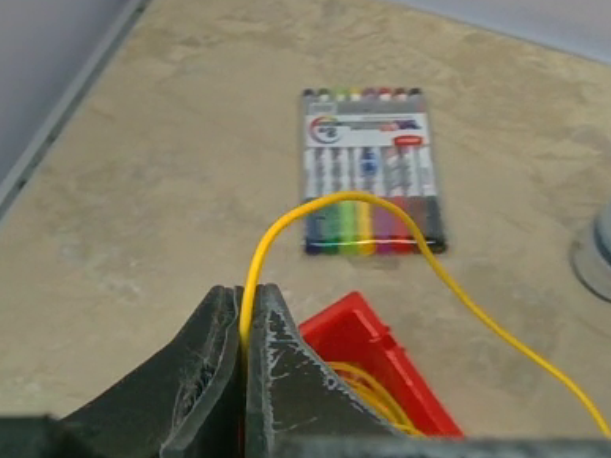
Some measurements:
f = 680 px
Q: What's the z-distance of the spot at pixel 370,63 from the camera? Tell me briefly.
A: 22.1 in or so.
Q: Need the camera-distance difference: the spot at pixel 191,22 minus the spot at pixel 482,307. Tell me briefly.
A: Estimated 4.3 in.
Q: what is distance of the spot at pixel 392,111 to the camera
Tell me briefly.
A: Close to 20.6 in.
Q: Find the depth of the spot at pixel 157,300. Tell me briefly.
A: Estimated at 18.4 in.
Q: Is the separation between the spot at pixel 586,247 and the camera under 50 in? Yes or no?
A: Yes.
Q: the depth at the spot at pixel 591,245? Tell me briefly.
A: Maybe 17.9 in.
